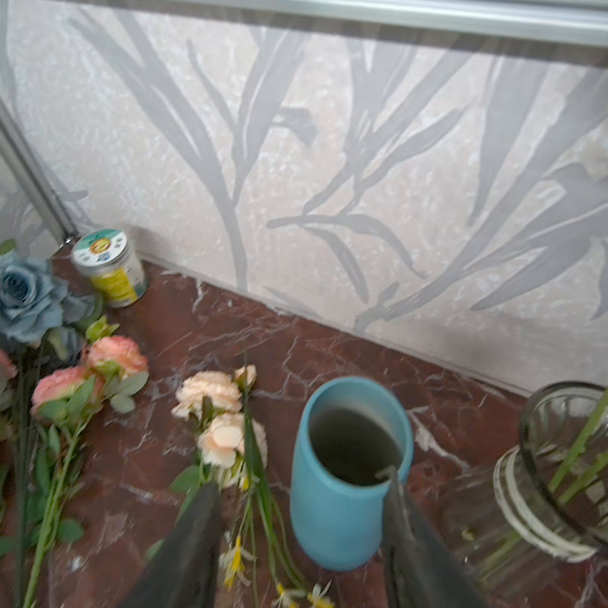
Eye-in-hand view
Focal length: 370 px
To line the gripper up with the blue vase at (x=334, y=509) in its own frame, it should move 2.1 cm right and 13.1 cm down.
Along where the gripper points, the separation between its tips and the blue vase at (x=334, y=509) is 8.7 cm.
